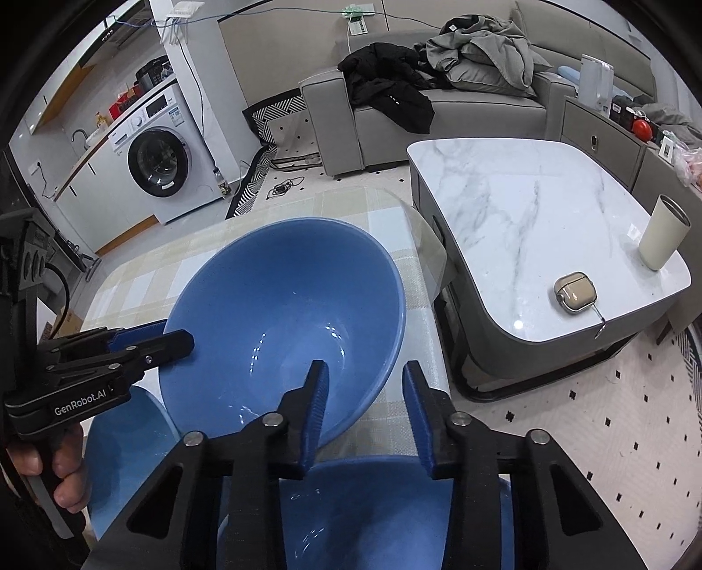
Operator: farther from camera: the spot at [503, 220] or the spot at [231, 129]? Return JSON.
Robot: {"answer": "spot at [231, 129]"}
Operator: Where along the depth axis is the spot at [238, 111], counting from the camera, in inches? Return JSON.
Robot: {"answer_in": 53.8}
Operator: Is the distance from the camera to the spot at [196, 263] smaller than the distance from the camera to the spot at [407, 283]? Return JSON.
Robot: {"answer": false}
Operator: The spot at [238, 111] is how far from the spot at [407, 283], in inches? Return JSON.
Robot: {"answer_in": 76.2}
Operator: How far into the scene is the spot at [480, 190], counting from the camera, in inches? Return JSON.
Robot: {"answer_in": 19.5}
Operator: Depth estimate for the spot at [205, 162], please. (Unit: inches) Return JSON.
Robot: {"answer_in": 51.8}
